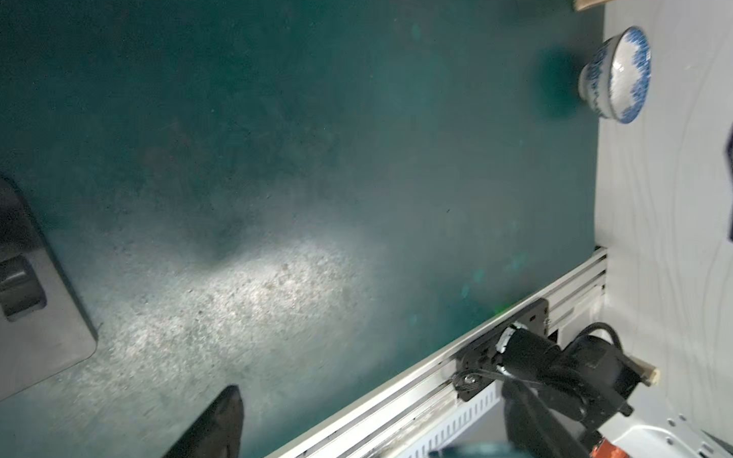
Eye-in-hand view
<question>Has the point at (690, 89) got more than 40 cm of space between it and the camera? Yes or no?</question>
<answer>yes</answer>
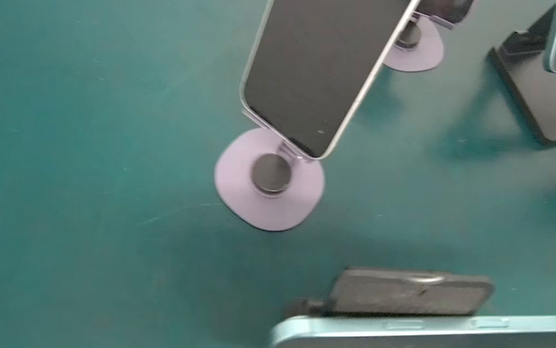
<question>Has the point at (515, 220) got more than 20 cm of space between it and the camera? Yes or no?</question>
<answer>yes</answer>
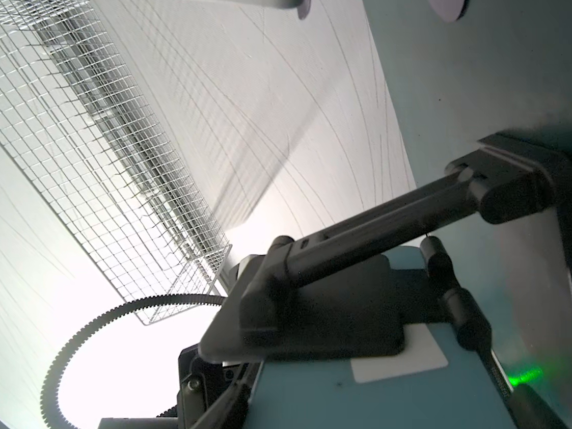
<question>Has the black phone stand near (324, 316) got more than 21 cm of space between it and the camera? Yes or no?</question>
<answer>no</answer>
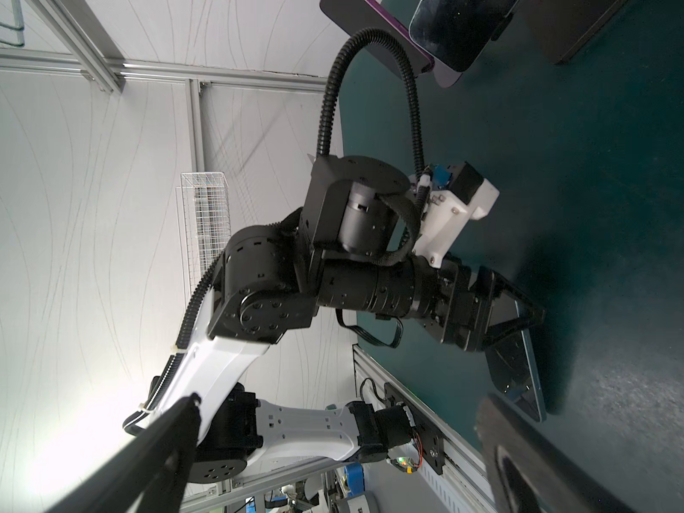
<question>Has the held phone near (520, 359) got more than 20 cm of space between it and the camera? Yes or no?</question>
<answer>yes</answer>
